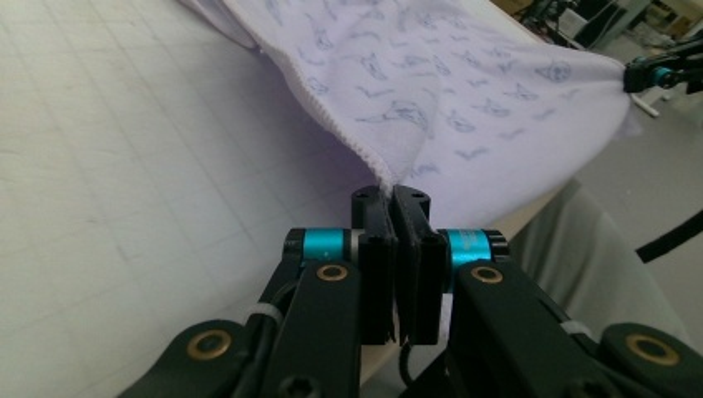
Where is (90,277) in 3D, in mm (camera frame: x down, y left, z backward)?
(24, 81, -111)

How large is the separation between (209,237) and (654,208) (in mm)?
2350

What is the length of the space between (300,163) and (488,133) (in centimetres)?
13.2

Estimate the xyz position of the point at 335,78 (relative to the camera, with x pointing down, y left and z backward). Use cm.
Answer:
(-7.3, 1.0, -21.8)

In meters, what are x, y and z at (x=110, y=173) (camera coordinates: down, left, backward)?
(-0.010, 0.091, -0.135)

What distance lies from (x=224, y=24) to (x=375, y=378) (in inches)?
8.36

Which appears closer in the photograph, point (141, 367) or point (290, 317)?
point (290, 317)

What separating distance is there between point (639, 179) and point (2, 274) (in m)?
2.557

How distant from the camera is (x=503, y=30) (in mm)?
428

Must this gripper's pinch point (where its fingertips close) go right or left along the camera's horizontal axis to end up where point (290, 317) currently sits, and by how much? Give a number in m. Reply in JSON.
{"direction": "left", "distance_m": 0.019}

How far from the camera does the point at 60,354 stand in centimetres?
9.7

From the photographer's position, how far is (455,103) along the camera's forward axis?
0.809 feet

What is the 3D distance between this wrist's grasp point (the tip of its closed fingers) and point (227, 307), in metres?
0.059

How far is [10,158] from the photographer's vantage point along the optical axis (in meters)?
0.125

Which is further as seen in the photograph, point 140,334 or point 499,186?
point 499,186

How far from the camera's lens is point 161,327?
110 millimetres

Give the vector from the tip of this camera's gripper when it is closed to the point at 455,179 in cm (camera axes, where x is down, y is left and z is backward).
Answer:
(-1.8, -4.7, -8.3)

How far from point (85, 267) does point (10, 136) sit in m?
0.062

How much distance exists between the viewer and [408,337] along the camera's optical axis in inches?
3.28

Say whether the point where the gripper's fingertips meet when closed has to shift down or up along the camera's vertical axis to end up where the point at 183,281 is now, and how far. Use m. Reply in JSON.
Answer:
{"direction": "down", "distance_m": 0.020}

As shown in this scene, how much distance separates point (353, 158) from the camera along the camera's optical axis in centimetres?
19.1

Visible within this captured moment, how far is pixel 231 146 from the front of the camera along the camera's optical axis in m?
0.165

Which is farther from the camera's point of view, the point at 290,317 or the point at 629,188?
the point at 629,188

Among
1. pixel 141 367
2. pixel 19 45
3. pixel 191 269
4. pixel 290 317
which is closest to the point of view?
pixel 290 317

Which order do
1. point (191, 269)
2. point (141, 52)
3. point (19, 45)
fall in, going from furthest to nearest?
point (141, 52) > point (19, 45) > point (191, 269)

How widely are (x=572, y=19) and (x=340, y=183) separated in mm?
3378

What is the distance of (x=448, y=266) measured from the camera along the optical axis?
81 millimetres
